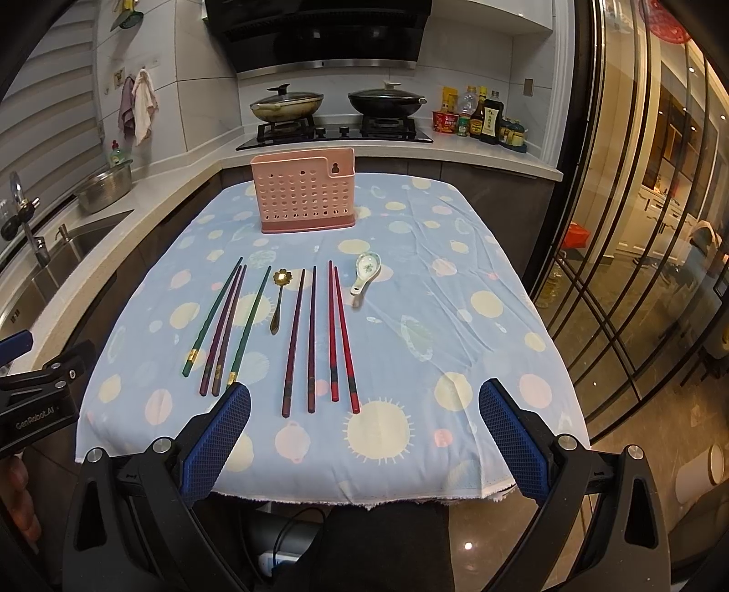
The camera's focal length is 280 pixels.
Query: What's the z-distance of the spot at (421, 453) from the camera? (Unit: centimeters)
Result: Approx. 23.9 cm.
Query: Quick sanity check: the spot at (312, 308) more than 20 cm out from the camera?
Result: Yes.
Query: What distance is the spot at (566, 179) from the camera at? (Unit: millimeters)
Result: Approx. 869 mm.
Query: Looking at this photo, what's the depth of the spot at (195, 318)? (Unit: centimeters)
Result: Approx. 35.4 cm.
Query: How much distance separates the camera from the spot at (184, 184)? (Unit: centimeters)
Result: Approx. 63.8 cm.
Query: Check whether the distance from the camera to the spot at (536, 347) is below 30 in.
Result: Yes.
